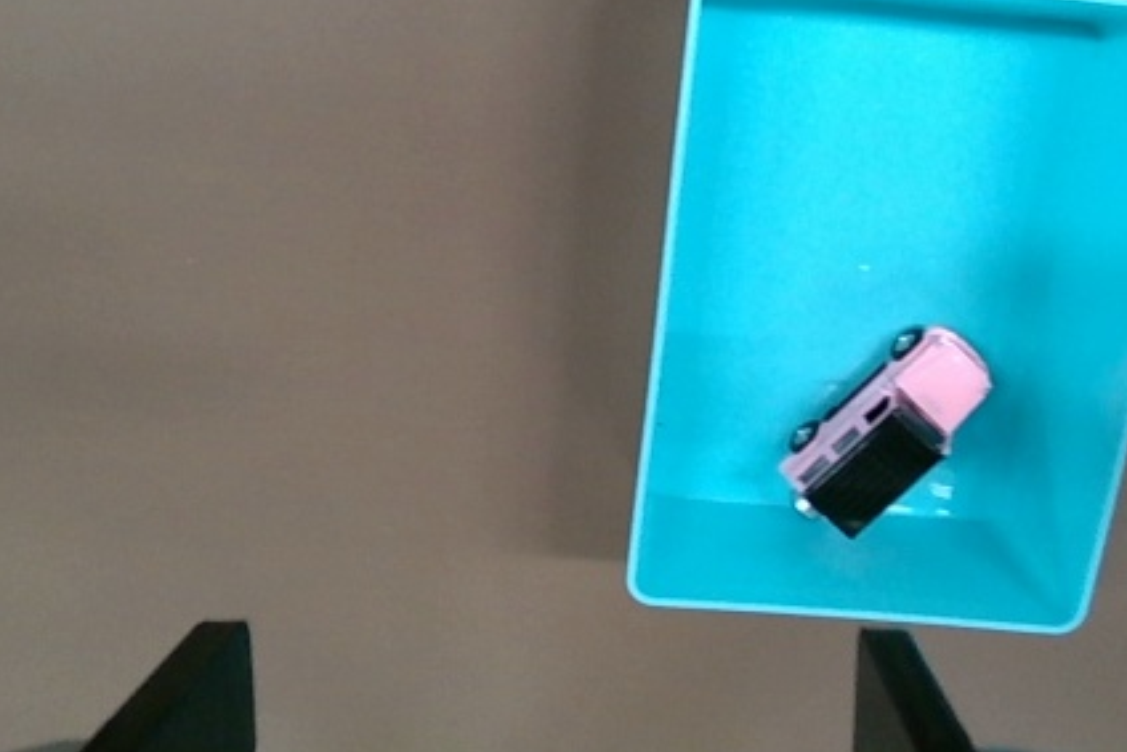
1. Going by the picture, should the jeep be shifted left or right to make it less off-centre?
left
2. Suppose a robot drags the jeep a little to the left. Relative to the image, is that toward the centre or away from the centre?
toward the centre
